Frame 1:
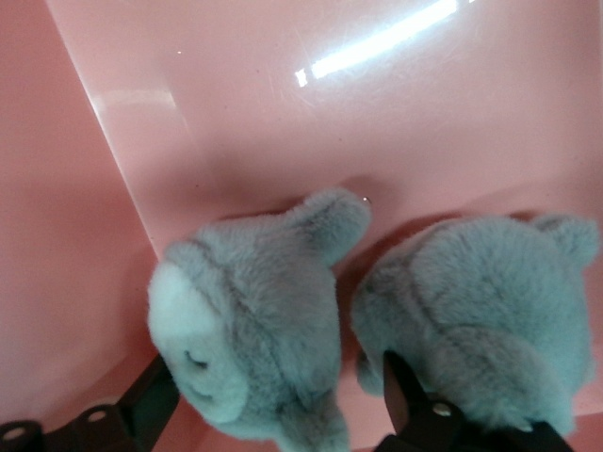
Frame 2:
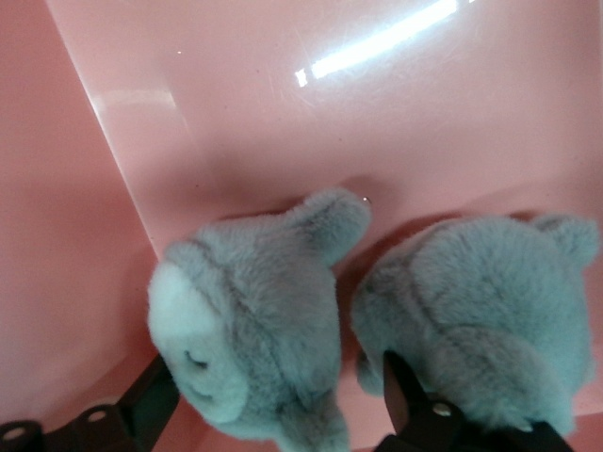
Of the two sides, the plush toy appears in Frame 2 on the right.
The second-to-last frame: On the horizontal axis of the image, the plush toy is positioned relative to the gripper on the right.
